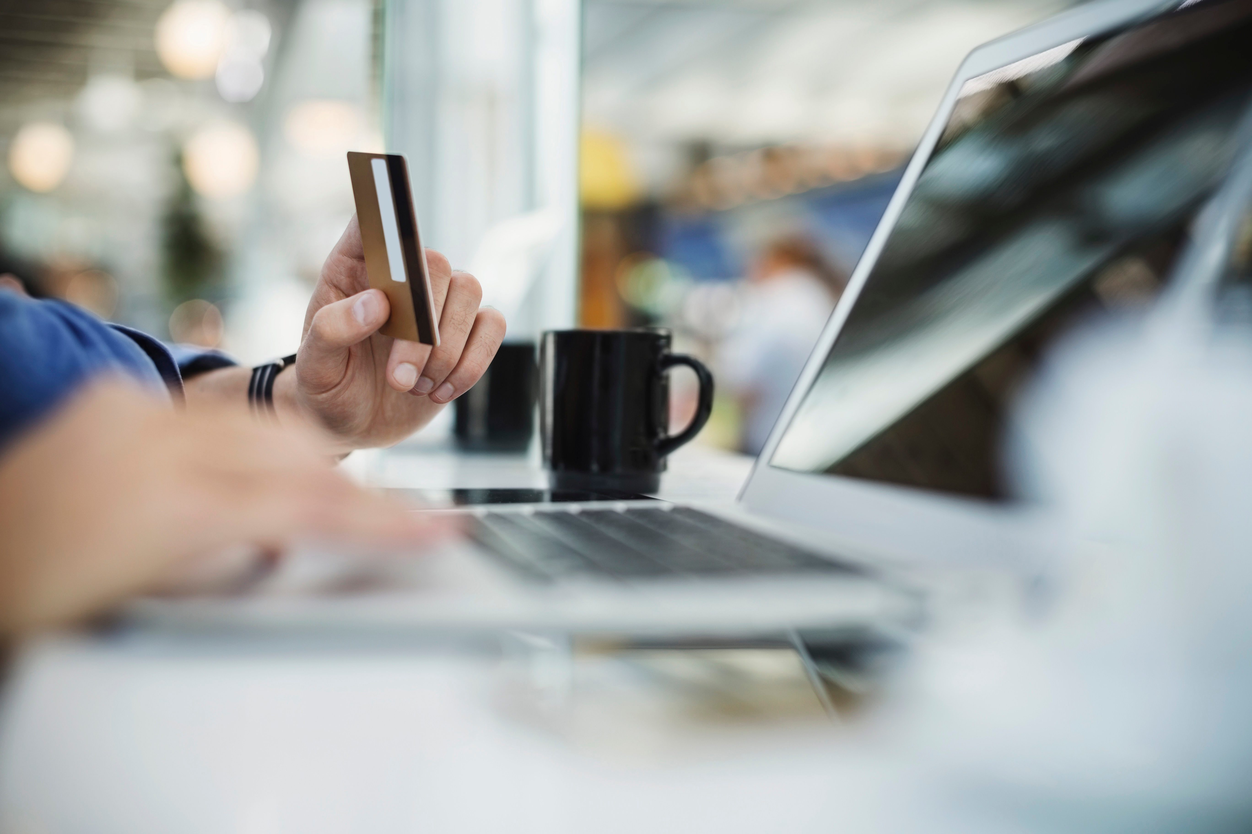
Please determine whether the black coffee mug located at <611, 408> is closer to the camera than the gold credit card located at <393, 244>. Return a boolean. false
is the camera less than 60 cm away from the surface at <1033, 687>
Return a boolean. true
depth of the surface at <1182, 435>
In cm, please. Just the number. 46
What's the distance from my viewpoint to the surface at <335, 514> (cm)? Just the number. 45
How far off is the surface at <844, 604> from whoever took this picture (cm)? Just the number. 45
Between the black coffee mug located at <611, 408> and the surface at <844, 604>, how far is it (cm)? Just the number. 31
